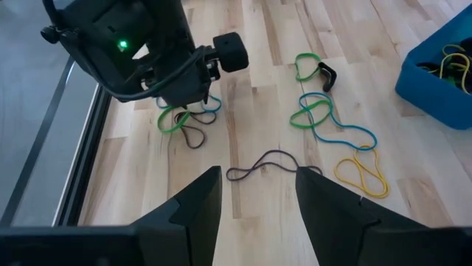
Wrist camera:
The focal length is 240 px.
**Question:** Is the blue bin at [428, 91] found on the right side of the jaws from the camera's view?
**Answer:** Yes

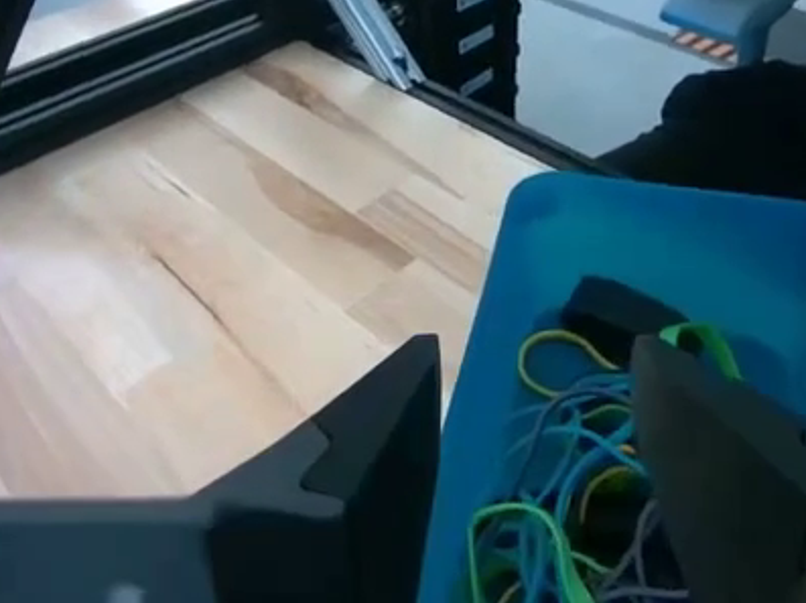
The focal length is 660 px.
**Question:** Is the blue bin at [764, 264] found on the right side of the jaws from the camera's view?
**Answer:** Yes

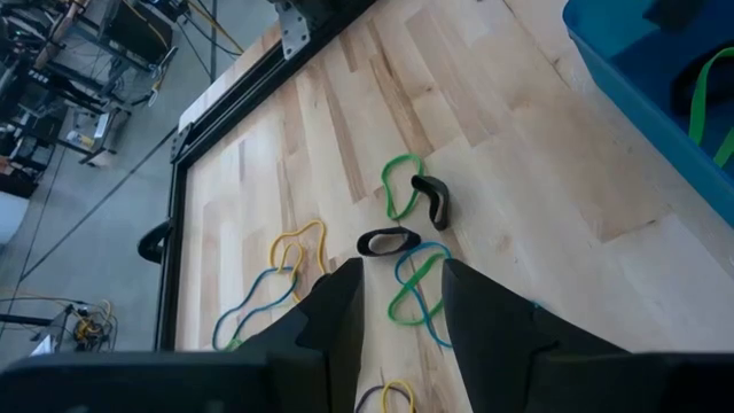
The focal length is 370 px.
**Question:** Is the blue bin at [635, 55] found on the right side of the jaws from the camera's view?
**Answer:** Yes

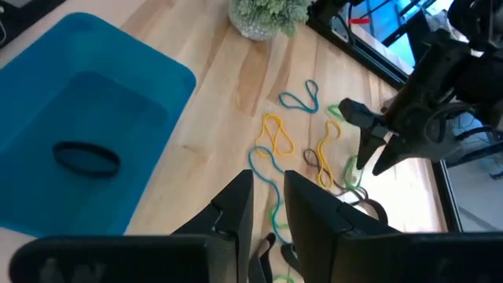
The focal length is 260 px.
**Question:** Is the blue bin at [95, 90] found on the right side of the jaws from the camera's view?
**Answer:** No

